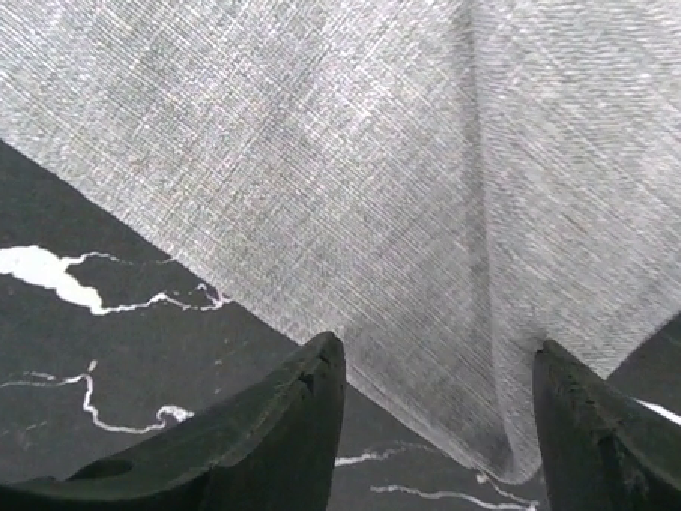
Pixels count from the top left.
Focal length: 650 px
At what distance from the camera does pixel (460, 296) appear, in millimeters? 155mm
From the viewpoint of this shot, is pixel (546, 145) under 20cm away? yes
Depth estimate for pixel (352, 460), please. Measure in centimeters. 18.6cm
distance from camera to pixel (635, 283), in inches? 5.3in
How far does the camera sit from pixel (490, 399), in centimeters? 16.2cm
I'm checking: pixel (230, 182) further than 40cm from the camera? no
